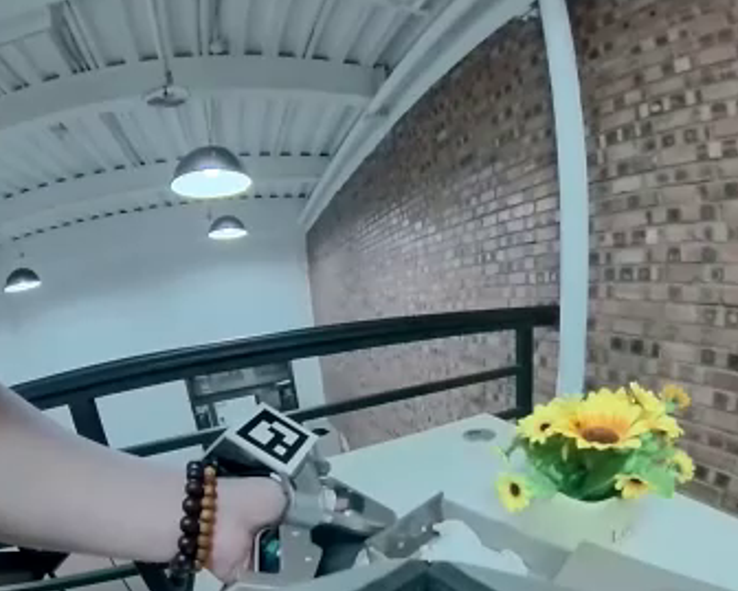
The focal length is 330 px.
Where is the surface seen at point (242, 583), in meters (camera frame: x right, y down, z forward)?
(-0.101, 0.193, 0.176)

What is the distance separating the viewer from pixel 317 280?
5.423 meters

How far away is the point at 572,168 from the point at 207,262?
5.230 meters

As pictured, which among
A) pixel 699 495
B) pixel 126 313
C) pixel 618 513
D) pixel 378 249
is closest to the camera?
pixel 618 513

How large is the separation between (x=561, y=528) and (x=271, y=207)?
18.982ft

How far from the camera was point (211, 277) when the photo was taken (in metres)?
5.196

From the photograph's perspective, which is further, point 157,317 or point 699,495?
point 157,317

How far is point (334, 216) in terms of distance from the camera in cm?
424.5

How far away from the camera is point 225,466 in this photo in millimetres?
263

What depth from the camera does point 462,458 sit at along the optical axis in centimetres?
49.1

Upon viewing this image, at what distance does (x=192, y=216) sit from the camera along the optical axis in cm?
512.5

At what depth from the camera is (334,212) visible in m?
4.220

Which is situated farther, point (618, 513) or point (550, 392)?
point (550, 392)

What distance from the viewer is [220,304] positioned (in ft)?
17.180

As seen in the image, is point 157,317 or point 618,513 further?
point 157,317

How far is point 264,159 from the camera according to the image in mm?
4119

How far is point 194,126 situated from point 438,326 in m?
3.465

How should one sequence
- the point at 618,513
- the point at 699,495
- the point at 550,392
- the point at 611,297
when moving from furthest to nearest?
the point at 550,392 > the point at 611,297 > the point at 699,495 > the point at 618,513

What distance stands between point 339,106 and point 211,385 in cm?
453.2

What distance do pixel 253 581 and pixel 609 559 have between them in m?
0.278

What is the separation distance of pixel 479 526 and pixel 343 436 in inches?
201.74

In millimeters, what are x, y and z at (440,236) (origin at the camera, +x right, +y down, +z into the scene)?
(424, -372, 2050)

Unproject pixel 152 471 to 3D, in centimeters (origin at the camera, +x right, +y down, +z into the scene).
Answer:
(-16.6, 11.6, 20.6)
